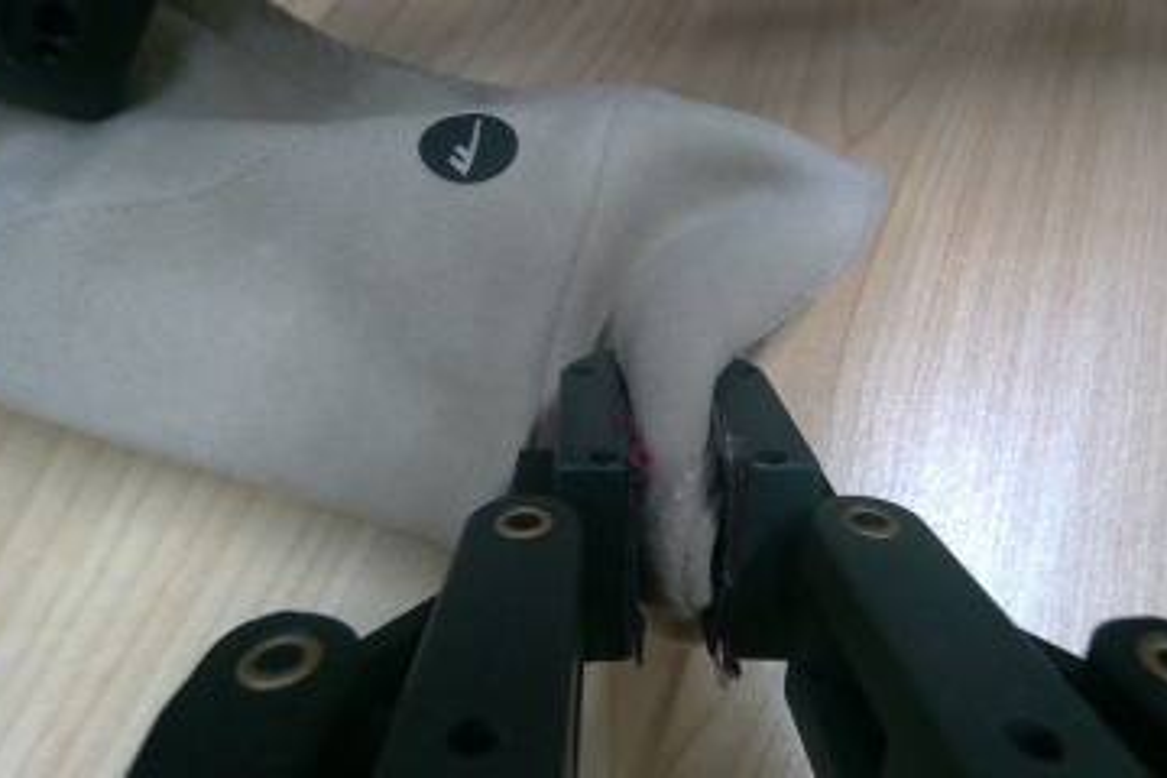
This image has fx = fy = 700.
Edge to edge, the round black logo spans 18 mm.
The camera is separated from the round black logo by 127 mm.
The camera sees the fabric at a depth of 116 mm.
